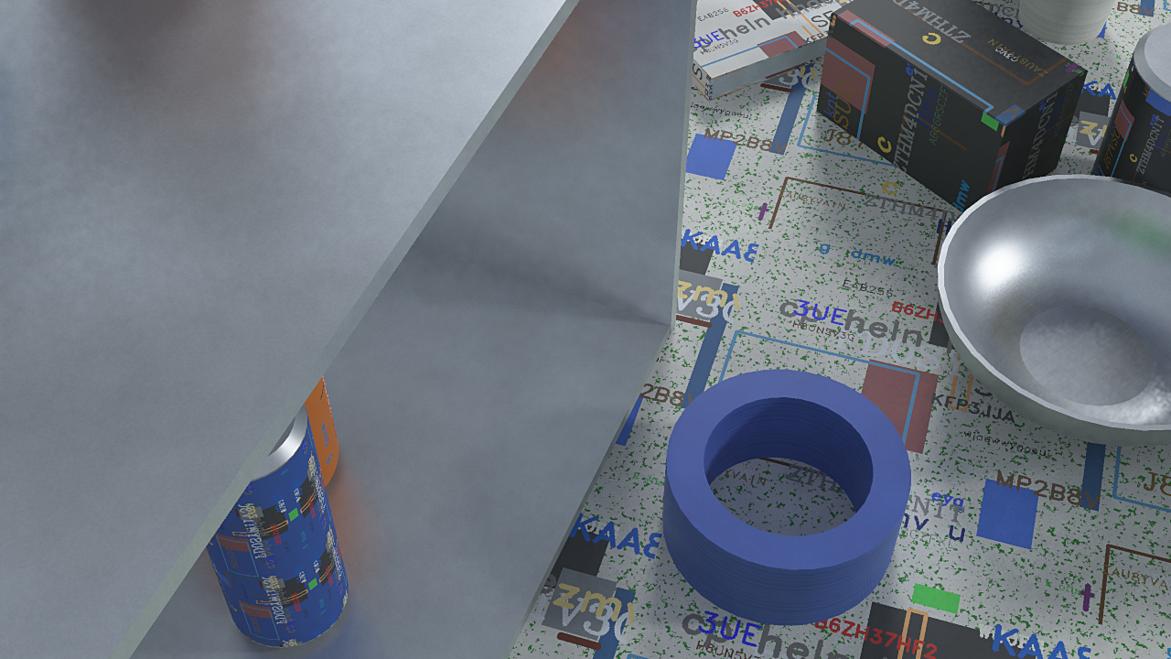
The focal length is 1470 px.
The point at (671, 564) nearer to the lens than the box @ (948, 93)?
A. Yes B. No
Answer:
A. Yes
How far back from the lens is the point at (319, 409)?
A. 0.665 m B. 0.447 m
Answer:
A. 0.665 m
Answer this for the image: the point at (710, 42) closer to the camera than the point at (550, 124)?
A. Yes B. No
Answer:
B. No
Quick one: depth of the bowl @ (1067, 304)?
A. 0.782 m B. 1.227 m
Answer:
A. 0.782 m
Report the depth value at the point at (343, 418).
A. 1.471 m B. 0.730 m
Answer:
B. 0.730 m
Checking: how far is the box @ (948, 93) from the point at (790, 276)?
A. 0.063 m B. 0.129 m
Answer:
B. 0.129 m
